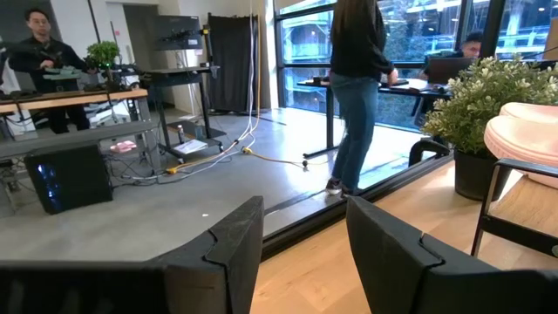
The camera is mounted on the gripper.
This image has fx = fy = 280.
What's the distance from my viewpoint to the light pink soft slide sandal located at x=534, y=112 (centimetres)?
about 27.8 centimetres
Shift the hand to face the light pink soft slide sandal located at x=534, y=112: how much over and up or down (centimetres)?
right 24.0 centimetres and up 0.4 centimetres
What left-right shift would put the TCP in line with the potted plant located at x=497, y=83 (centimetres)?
right 29.4 centimetres
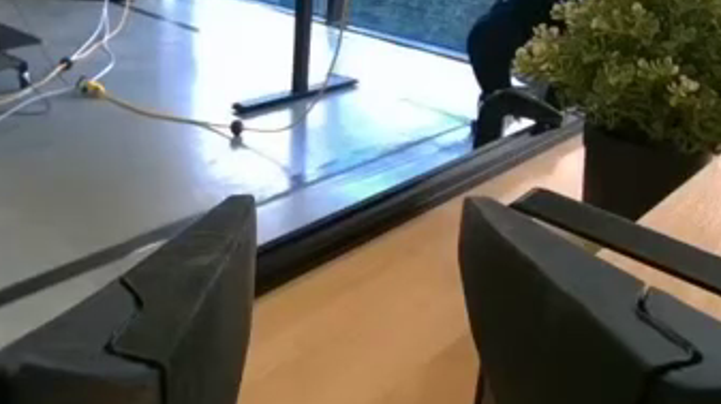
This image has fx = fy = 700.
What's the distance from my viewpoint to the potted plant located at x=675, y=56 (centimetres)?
about 44.9 centimetres
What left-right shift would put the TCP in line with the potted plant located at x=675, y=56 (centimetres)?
right 23.3 centimetres
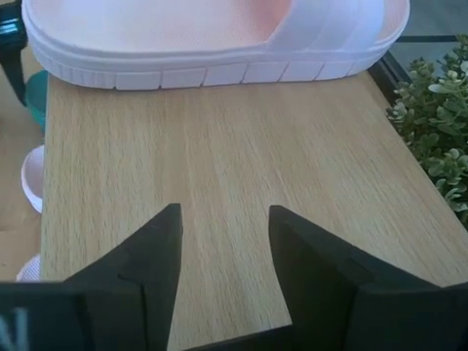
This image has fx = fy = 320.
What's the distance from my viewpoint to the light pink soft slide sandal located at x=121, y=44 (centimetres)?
about 16.4 centimetres
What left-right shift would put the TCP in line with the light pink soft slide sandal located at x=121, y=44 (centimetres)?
left 4.8 centimetres
